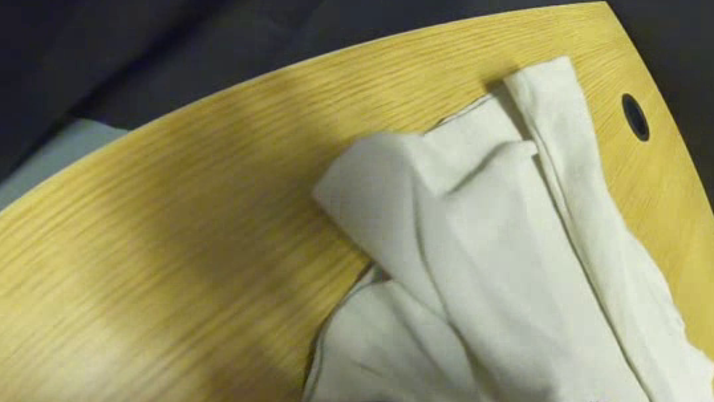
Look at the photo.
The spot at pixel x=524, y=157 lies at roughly 20.0 centimeters from the camera.
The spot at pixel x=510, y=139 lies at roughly 19.9 centimeters from the camera.
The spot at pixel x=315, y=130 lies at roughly 15.8 centimeters from the camera.
